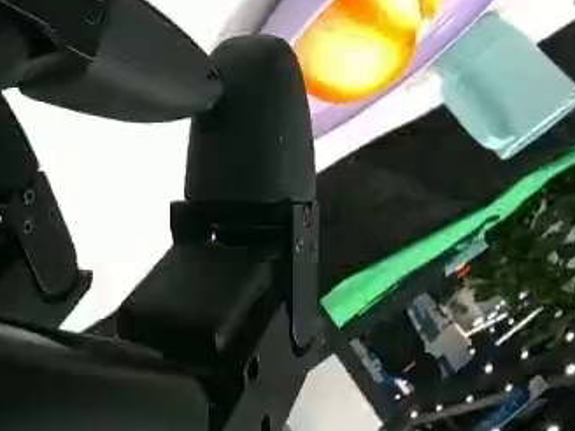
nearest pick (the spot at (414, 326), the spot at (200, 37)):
the spot at (200, 37)
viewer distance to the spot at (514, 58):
0.546 m
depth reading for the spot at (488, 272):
4.480 m
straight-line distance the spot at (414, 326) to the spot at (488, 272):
0.595 m
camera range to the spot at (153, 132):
0.339 m
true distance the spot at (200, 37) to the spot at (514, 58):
0.334 m
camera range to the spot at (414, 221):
1.041 m
